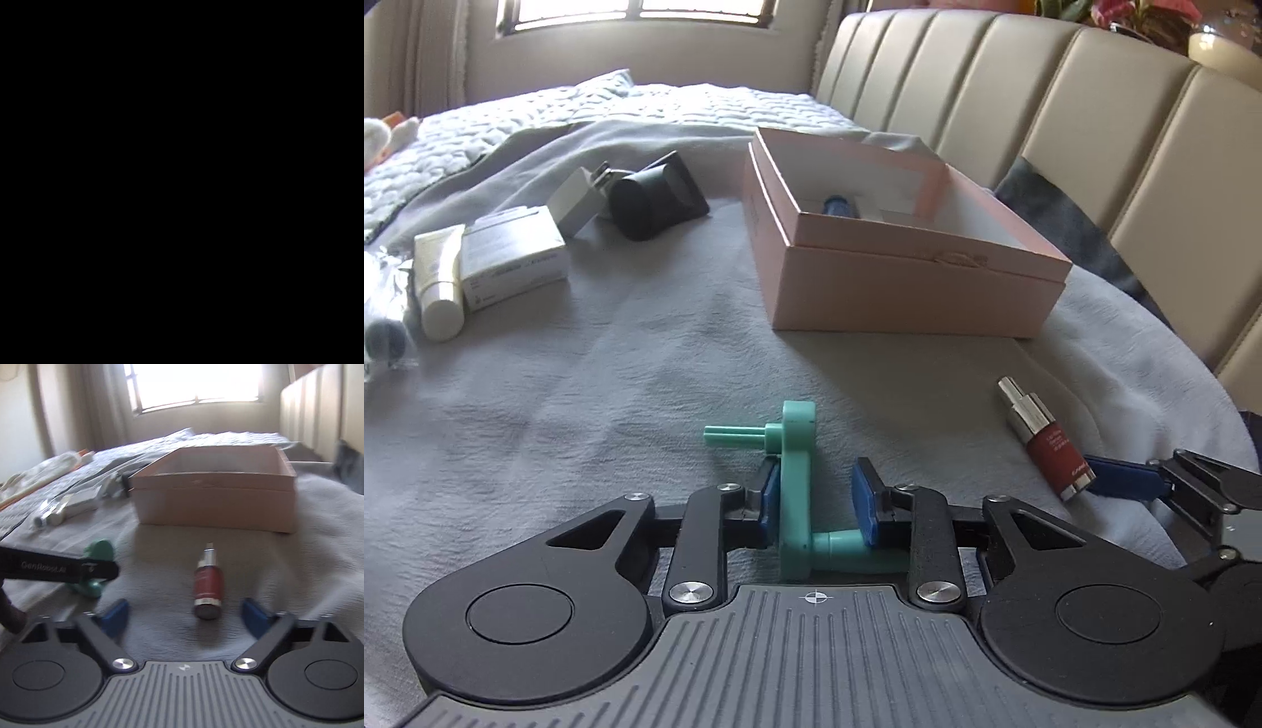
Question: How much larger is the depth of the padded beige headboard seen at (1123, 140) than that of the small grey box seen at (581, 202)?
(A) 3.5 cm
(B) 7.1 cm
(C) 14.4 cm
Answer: B

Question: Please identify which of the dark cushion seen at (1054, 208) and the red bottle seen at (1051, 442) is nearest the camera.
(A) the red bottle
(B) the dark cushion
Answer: A

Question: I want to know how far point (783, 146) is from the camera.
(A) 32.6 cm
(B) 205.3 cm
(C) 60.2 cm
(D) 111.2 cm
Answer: A

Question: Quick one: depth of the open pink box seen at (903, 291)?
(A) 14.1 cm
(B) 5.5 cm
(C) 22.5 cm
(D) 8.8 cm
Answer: C

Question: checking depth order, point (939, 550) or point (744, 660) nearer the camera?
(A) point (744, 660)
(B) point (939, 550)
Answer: A

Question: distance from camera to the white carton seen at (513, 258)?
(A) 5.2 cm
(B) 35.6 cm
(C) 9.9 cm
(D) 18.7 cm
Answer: D

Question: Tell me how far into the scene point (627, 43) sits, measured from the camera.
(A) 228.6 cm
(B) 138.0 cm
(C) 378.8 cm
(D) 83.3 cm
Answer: B

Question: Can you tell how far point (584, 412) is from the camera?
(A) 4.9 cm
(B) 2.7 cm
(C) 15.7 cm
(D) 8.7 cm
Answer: C

